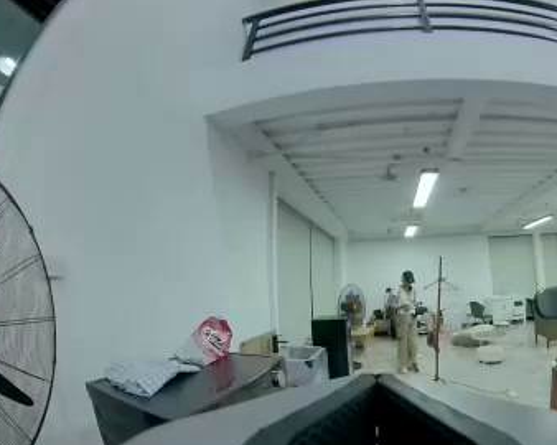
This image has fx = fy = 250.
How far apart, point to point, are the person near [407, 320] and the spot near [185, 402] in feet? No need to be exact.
11 feet
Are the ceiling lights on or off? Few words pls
on, they're lit
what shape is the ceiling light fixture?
It's a long, thin rectangle.
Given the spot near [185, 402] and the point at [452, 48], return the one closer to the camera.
the spot near [185, 402]
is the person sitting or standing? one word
Standing
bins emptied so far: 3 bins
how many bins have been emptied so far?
3 bins have been emptied so far.
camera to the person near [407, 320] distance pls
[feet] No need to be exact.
10 feet
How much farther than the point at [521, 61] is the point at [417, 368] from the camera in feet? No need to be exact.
7 feet
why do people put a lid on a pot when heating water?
The lid traps heat so the water boils faster.
